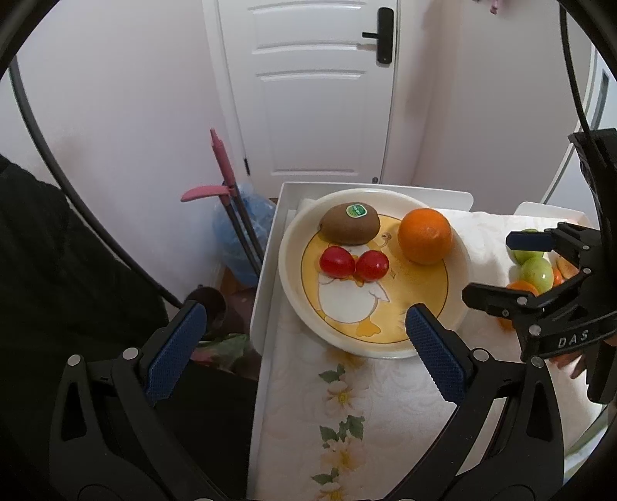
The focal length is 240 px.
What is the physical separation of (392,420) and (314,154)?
1189mm

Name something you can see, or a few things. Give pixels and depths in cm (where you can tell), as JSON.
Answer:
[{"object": "pink-handled broom", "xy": [223, 161], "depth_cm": 36.6}, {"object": "kiwi", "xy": [348, 224], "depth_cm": 23.6}, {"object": "white door", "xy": [308, 96], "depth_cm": 93.6}, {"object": "white table", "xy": [266, 293], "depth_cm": 20.5}, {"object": "blue water jug", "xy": [227, 236]}, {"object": "green apple", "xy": [535, 270]}]

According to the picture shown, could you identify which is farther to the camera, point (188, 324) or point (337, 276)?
point (337, 276)

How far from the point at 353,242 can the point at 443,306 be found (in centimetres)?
11.7

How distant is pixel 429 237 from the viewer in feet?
0.682

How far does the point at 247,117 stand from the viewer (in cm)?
102.4

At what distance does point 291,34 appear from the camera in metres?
0.708

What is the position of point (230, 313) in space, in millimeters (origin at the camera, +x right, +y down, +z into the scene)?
(-270, 274, 770)

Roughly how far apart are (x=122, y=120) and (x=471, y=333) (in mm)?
779

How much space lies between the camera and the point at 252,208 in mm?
808

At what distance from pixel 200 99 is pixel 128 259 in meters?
0.771

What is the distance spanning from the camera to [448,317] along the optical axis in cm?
18.0

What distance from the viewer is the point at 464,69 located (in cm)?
53.2

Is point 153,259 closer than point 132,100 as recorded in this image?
No

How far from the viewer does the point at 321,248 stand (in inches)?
10.00

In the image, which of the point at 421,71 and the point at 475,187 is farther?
the point at 421,71

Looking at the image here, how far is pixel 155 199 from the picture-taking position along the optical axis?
0.608m

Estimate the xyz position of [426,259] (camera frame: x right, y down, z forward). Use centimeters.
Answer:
(11.9, 2.3, 21.5)
